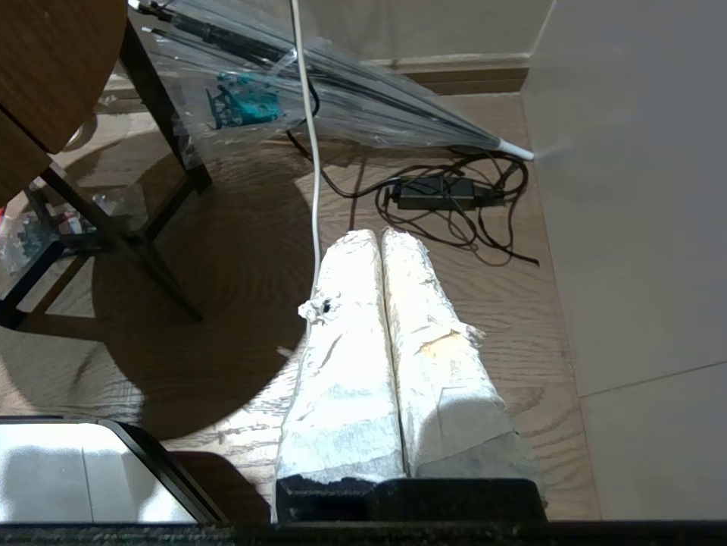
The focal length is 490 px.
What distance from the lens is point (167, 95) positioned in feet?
2.322

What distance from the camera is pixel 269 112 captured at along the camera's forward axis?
0.811m

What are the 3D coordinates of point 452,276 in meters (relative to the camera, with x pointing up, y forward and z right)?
(-0.005, 0.822, 0.144)

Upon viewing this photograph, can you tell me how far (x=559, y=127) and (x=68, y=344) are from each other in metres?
0.859

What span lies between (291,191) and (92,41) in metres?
0.610

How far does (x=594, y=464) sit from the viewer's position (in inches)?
26.57

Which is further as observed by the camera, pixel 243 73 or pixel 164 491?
pixel 243 73

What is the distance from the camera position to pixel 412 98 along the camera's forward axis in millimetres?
836

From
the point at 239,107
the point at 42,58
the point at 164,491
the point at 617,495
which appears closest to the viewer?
the point at 42,58

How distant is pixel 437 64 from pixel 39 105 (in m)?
0.730

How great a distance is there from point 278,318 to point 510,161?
1.643ft

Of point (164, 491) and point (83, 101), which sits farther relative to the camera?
point (164, 491)

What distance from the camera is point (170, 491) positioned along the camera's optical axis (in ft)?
1.410

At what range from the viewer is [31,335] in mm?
797

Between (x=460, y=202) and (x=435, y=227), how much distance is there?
68 mm

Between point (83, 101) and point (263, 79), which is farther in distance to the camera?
point (263, 79)

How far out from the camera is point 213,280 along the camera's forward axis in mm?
834

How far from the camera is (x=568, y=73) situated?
0.684m

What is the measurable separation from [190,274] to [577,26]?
693 millimetres

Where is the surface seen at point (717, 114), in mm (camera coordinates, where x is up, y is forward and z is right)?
(131, 420, 294)

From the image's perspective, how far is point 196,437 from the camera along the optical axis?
0.731 m

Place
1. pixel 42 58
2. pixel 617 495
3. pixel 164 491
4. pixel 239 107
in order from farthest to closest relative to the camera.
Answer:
1. pixel 239 107
2. pixel 617 495
3. pixel 164 491
4. pixel 42 58

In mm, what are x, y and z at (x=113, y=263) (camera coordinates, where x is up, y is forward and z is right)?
(17, 850, -452)
